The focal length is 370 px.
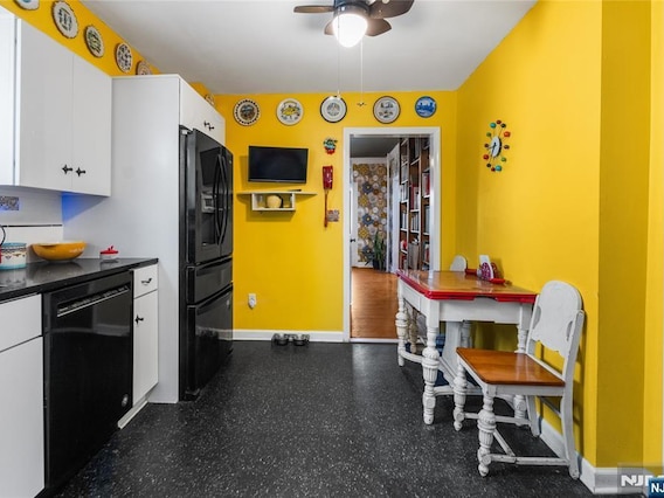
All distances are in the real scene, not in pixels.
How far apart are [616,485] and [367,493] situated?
1.09m

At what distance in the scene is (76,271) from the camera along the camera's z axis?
1690 mm

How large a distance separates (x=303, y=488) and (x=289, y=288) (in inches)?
89.3

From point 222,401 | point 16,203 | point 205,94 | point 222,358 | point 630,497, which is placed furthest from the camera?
point 205,94

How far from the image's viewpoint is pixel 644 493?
165cm

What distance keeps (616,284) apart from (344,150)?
2578 mm

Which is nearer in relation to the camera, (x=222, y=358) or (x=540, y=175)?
(x=540, y=175)

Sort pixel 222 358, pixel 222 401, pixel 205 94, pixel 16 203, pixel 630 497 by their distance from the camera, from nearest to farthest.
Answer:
1. pixel 630 497
2. pixel 16 203
3. pixel 222 401
4. pixel 222 358
5. pixel 205 94

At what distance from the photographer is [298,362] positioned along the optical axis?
122 inches

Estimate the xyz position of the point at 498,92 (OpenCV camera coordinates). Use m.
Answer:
(1.19, -1.11, 2.69)

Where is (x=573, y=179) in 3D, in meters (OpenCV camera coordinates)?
(1.17, -0.34, 1.85)

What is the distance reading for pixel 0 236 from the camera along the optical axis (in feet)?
6.01

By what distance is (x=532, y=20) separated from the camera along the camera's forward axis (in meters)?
2.24

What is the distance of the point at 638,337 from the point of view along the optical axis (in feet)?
5.54

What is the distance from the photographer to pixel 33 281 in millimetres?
1414

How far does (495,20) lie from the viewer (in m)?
2.39

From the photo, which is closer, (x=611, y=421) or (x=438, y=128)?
(x=611, y=421)

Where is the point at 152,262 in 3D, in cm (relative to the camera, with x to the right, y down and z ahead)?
(-111, 8, 225)

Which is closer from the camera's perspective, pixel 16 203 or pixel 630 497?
pixel 630 497

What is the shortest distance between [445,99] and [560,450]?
3011 mm

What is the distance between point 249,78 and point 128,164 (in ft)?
4.86

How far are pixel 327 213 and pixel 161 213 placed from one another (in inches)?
68.2

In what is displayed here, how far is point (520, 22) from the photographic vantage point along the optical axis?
2379mm
